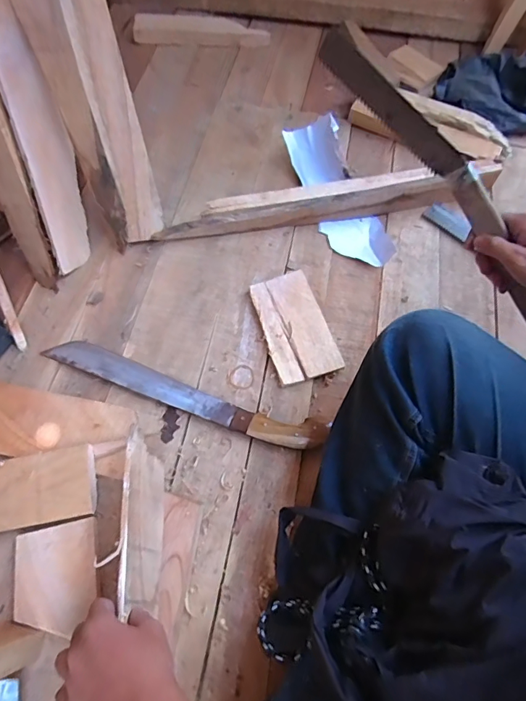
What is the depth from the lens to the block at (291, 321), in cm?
68.1
